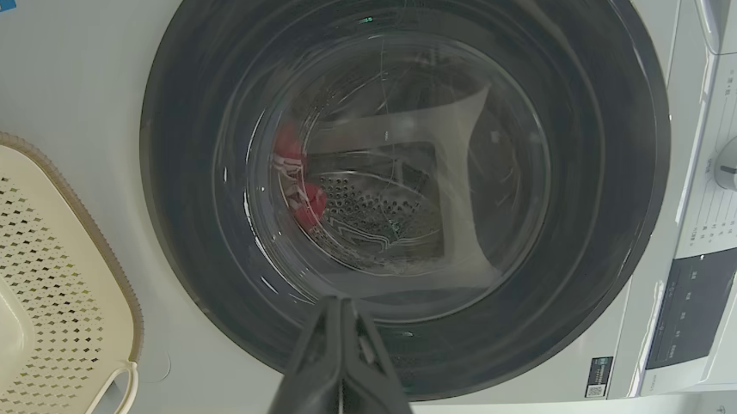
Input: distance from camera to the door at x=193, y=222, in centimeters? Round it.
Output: about 37 centimeters
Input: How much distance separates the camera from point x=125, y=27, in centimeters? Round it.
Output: about 34 centimeters
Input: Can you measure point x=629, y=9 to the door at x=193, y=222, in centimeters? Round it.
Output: about 37 centimeters
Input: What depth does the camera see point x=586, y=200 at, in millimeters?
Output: about 353 millimeters
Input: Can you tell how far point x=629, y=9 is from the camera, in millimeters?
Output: about 298 millimeters
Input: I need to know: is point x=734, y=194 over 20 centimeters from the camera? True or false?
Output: true
